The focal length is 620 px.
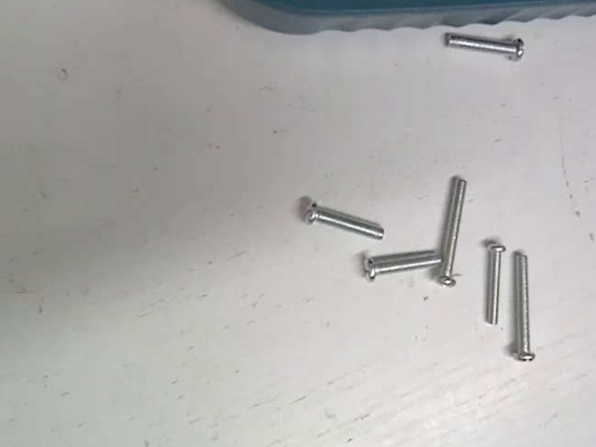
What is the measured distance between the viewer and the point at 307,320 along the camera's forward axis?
0.255 m

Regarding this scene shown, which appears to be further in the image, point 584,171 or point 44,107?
point 584,171

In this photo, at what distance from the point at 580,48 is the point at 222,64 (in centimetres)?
16.0

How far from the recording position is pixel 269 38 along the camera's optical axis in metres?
0.254

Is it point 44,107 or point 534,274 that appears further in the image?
point 534,274

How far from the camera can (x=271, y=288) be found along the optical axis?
0.830 feet

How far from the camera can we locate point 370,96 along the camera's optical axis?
0.847ft

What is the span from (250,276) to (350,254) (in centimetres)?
4.2

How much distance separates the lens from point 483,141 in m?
0.263

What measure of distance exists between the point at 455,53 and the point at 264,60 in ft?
0.270

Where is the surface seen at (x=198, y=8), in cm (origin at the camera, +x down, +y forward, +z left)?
(-8.0, 25.1, 3.8)

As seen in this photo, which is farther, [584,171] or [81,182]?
[584,171]

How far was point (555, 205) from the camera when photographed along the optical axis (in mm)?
267

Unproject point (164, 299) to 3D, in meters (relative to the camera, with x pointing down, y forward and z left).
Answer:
(0.027, 0.249, 0.050)

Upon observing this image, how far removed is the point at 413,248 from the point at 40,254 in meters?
0.144

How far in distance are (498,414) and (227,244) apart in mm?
135

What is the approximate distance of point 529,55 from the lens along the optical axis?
0.266 meters

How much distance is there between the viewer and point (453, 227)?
0.258 meters

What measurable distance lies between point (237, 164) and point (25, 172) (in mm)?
77

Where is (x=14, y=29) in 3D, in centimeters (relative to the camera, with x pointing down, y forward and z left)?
(-6.7, 24.4, 10.3)

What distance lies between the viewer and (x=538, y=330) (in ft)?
0.870
